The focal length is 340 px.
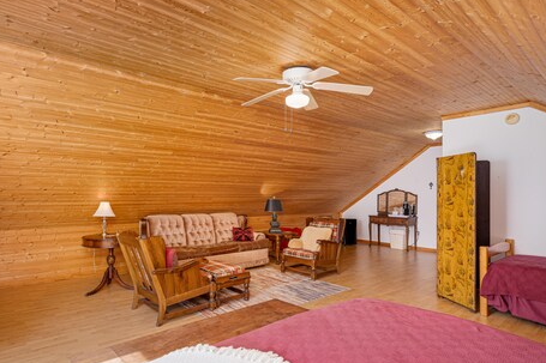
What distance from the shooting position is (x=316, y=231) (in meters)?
6.18

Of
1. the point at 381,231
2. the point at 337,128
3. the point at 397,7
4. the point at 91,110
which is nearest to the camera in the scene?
the point at 397,7

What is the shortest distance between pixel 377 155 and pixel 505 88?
358 cm

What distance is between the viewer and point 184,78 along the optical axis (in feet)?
11.8

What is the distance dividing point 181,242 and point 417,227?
5.77 m

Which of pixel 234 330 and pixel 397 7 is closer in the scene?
pixel 397 7

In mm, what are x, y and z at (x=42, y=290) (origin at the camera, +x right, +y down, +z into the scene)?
(-3317, 1570, 4530)

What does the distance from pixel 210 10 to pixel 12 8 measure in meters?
1.34

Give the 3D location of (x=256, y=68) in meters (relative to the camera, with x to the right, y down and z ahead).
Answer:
(-0.18, -1.10, 3.41)

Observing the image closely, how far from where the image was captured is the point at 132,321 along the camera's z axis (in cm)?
358

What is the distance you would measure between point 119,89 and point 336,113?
10.1ft

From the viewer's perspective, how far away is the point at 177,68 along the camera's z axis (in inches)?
132

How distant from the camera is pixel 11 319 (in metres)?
3.48

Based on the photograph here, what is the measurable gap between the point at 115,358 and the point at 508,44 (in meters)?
3.91

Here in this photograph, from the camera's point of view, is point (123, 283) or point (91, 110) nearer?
point (91, 110)

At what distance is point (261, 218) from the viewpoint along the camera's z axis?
824 cm

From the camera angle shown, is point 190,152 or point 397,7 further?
point 190,152

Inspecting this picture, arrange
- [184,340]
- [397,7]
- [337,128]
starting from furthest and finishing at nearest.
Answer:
[337,128]
[184,340]
[397,7]

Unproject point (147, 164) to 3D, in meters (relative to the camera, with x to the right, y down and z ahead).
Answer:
(-1.87, -0.25, 4.89)

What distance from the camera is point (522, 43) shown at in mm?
2671

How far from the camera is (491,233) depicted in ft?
17.6

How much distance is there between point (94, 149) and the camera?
4155 millimetres

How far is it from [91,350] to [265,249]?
13.2ft
